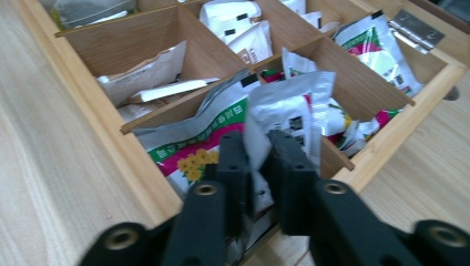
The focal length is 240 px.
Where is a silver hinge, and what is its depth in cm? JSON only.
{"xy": [414, 31], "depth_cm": 18.8}
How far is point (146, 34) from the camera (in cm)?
15.3
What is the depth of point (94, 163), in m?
0.164
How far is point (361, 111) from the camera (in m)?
0.163
